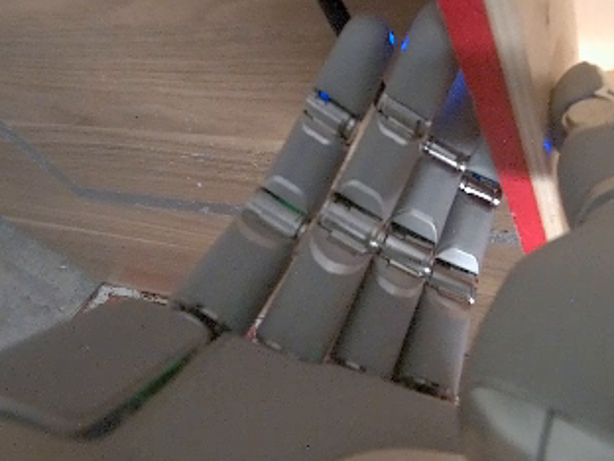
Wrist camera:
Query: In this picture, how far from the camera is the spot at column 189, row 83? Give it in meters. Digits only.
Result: 0.308
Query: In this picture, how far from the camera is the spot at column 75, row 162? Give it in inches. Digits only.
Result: 18.6
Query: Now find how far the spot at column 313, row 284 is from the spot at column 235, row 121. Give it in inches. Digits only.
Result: 9.3
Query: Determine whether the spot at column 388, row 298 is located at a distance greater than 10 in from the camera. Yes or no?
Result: No
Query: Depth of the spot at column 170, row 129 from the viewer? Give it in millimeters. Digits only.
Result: 360
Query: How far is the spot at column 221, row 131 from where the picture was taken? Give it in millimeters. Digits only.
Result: 335
